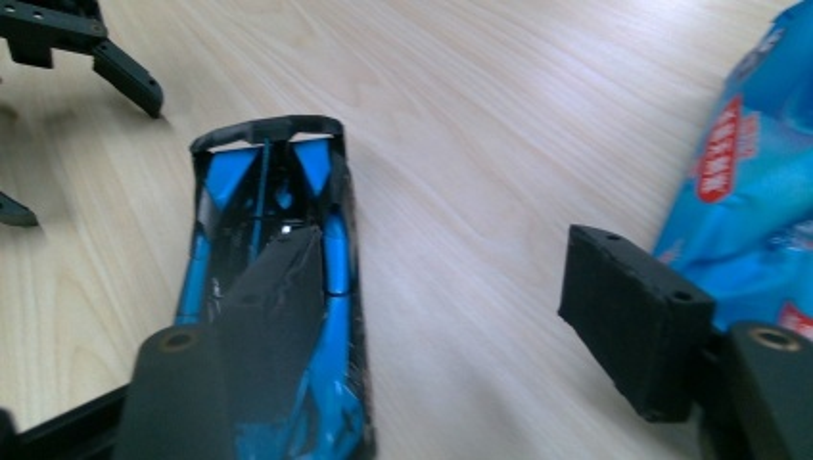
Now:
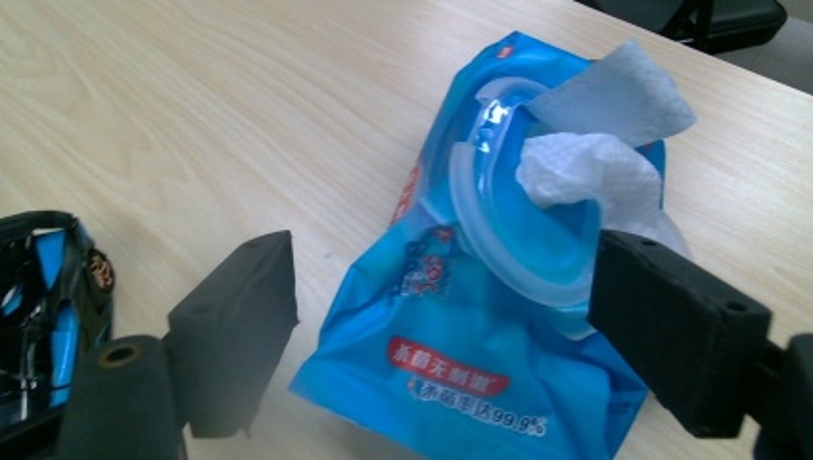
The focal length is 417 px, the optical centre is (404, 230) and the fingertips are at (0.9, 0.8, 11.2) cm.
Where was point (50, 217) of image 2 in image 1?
[317, 122]
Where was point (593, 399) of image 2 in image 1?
out of view
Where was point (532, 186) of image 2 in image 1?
out of view
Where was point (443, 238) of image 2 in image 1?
out of view
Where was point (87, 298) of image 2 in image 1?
[347, 209]
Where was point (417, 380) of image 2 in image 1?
out of view
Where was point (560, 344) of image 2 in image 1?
out of view
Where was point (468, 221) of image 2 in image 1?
out of view
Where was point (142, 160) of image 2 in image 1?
[371, 93]
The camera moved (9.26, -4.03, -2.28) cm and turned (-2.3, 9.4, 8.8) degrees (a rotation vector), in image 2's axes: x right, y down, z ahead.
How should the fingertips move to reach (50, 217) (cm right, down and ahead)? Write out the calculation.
Match in image 1: (317, 122)
Lens distortion: small
With the camera's turn undone = (317, 122) rotated by (2.3, -9.4, -8.8) degrees = (223, 119)
Shift in x = 223 - 50 = 173 px
Pixels from centre = 223 - 404 = -181 px
Depth = (focal length * move right - pixels from centre * move ahead) / shift = (417 * 9.26 - (-181) * (-2.28)) / 173 = (3861.42 - 412.68) / 173 = 3448.74 / 173 = 19.9 cm
Right of the camera: about -17.1 cm
Down from the camera: about -0.6 cm
From the fingertips = (right, down, depth) - fingertips = (-17.1, -0.6, 19.9) - (0.9, 0.8, 11.2) = (-18.0, -1.4, 8.7) cm
Between the fingers? no
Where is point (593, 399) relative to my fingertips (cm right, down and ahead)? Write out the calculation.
Match in image 1: out of view, so can't triangulate
Depth by eye: about 14.5 cm
Right of the camera = (x - centre x) * depth / focal length = (593 - 404) * 14.5 / 417 = 6.6 cm
Down from the camera = (y - centre y) * depth / focal length = (399 - 230) * 14.5 / 417 = 5.9 cm
From the fingertips = (right, down, depth) - fingertips = (6.6, 5.9, 14.5) - (0.9, 0.8, 11.2) = (5.7, 5.1, 3.3) cm
Between the fingers? no
